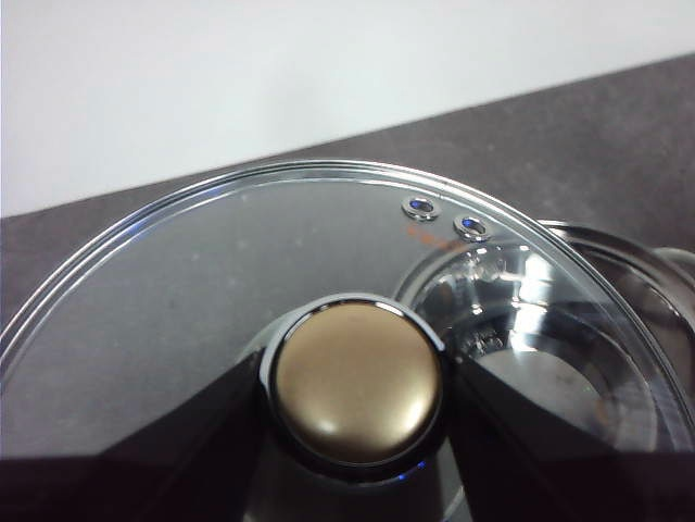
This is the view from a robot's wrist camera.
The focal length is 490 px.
1. Estimate the camera's range to the surface at 340,209.
0.185 m
2. I want to know how far the surface at 340,209 is from the surface at 185,46.
0.601 m
3. Identify the one closer to the camera: the surface at 353,210 or the surface at 426,443.
the surface at 426,443
4. So how far is the surface at 229,134 from the surface at 426,443?
0.741 m
5. I'm trying to figure out if the surface at 185,46 or the surface at 167,429 is closer to the camera. Which?
the surface at 167,429
